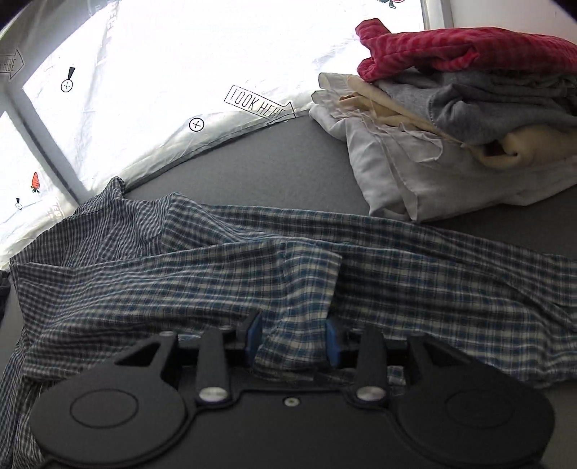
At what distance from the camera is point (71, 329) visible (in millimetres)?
191

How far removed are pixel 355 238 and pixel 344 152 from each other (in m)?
0.157

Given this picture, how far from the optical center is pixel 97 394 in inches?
1.80

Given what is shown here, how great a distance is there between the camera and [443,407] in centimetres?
4.6

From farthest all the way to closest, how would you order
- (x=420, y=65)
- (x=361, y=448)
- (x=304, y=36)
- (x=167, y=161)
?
(x=167, y=161) > (x=304, y=36) > (x=420, y=65) > (x=361, y=448)

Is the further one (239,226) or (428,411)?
(239,226)

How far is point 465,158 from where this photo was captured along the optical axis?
6.69 inches

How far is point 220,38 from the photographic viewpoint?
0.335 metres

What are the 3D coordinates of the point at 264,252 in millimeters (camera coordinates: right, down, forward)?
(-23, 2, 210)

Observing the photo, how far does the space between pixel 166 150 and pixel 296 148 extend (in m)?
0.281

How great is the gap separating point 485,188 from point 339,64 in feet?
1.170

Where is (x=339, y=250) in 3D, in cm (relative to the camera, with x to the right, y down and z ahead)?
(3.3, 0.0, 19.4)

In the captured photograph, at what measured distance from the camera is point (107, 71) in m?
0.307

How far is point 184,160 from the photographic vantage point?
464 mm

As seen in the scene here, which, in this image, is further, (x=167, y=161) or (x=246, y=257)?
(x=167, y=161)

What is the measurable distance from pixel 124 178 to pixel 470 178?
586 mm

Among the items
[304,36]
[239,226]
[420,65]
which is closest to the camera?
[420,65]

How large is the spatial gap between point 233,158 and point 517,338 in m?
0.424

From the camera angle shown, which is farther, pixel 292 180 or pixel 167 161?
pixel 167 161

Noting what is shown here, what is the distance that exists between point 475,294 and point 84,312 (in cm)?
33.3

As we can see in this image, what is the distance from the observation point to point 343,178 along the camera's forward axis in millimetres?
294

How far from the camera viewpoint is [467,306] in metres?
0.149

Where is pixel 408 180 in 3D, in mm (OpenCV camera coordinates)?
(91, -55, 196)
